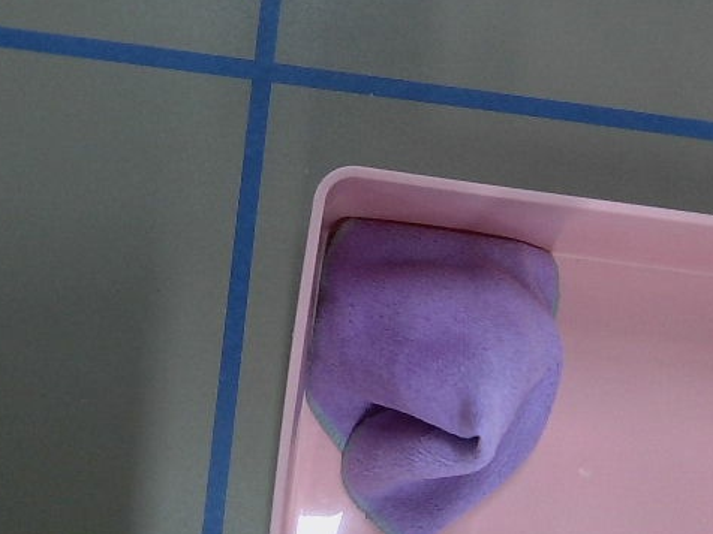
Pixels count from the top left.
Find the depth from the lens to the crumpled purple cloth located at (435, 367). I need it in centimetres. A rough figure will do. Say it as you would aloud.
twenty-seven centimetres
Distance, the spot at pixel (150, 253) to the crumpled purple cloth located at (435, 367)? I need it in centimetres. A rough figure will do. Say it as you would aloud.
sixteen centimetres
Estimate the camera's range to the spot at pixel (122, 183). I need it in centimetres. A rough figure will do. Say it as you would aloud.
thirty-five centimetres
